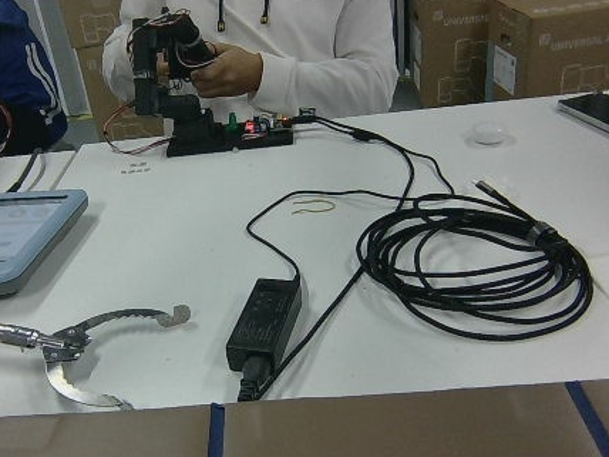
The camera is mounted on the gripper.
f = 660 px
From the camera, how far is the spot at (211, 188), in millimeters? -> I'd say 908 millimeters.
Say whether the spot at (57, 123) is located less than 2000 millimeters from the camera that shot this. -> Yes.
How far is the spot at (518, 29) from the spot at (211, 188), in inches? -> 76.1 inches or so.
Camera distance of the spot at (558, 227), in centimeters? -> Depth: 75.0 centimeters.
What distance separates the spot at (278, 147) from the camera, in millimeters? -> The depth is 1004 millimeters.
